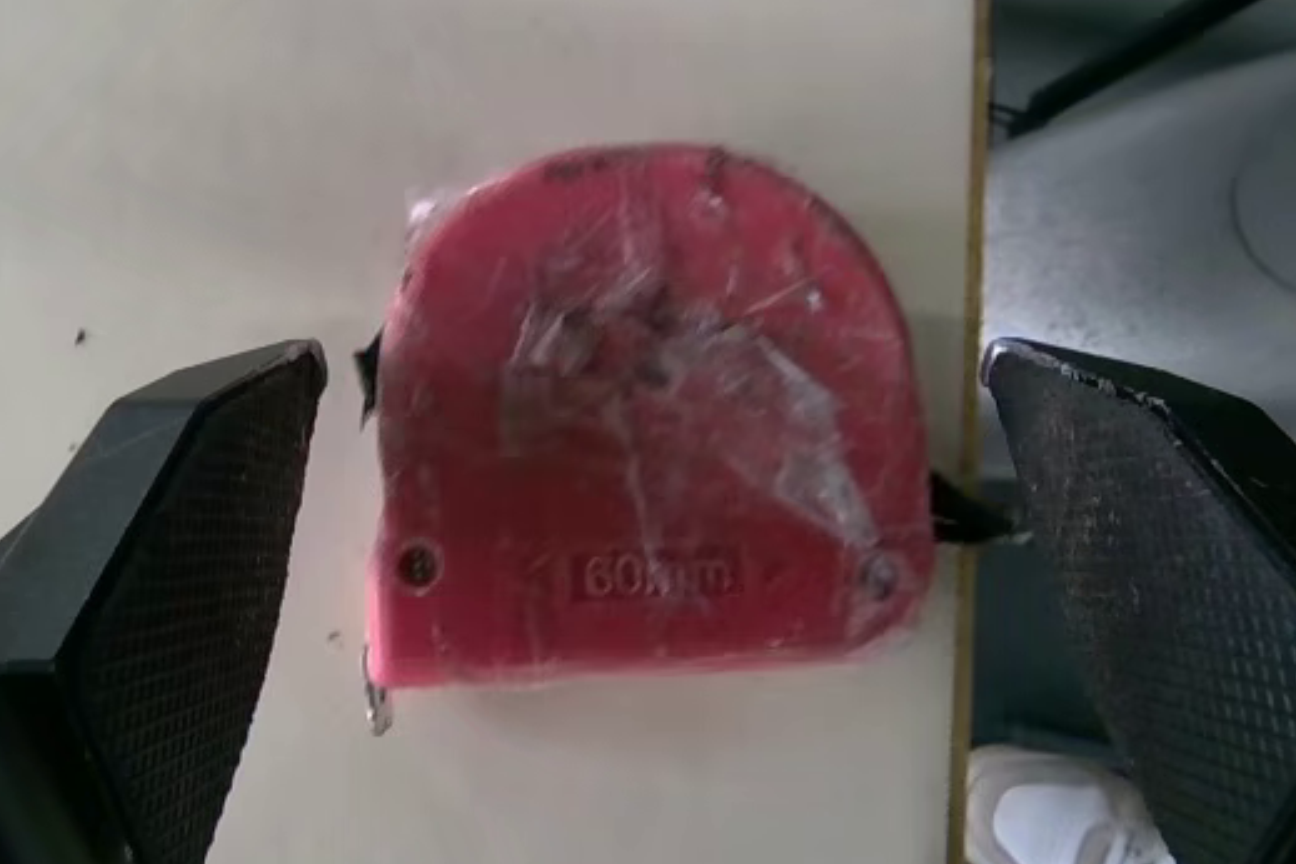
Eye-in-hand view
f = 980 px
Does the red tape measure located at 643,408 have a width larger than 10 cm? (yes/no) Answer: no
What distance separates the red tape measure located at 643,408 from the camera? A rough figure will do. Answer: 10 cm
